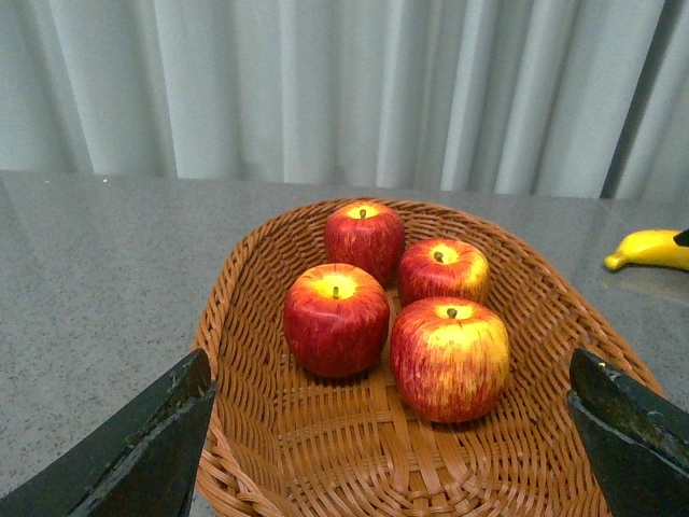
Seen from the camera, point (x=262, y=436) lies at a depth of 9.1 in.
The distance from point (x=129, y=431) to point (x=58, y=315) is 14.0 in.
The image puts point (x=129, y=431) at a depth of 2.8 in.
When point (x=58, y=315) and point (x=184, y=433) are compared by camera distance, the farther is point (x=58, y=315).
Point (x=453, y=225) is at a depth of 15.6 in.
